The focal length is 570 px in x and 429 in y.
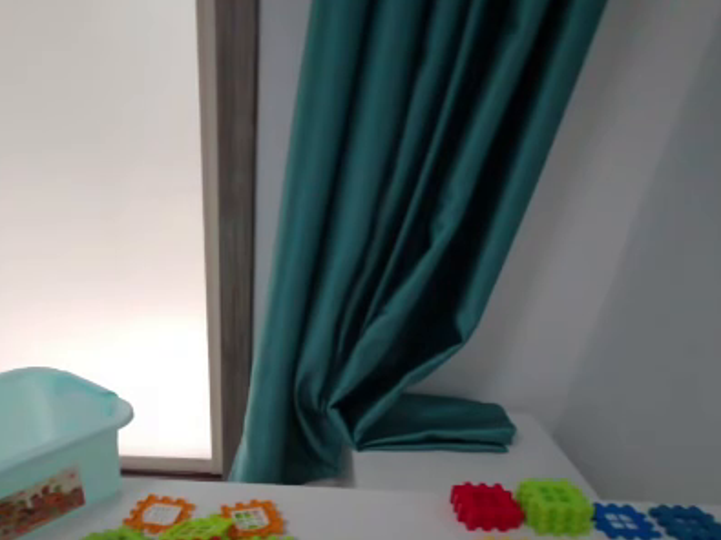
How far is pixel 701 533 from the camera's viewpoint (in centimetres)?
52.0

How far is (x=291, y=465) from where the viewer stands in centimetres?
116.6

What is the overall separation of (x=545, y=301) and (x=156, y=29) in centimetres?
102.3

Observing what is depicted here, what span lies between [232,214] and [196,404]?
2.472ft

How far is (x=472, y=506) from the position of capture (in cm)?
49.0

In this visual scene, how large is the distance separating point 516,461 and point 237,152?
2.777ft

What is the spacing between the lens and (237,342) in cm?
112.0

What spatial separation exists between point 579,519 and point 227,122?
87.1 centimetres

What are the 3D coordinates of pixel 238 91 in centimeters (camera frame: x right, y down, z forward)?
(-19.7, -36.7, 94.8)

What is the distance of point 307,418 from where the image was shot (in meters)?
1.120

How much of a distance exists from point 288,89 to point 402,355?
0.601m

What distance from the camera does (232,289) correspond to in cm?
107.8

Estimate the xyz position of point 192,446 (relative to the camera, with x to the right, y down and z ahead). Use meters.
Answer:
(-0.471, 0.660, 1.478)

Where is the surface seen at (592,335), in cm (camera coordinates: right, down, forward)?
(44.9, 18.0, 119.4)

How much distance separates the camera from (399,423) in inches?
43.08

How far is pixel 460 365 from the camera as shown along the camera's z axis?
121.7 centimetres

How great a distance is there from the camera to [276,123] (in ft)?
3.253
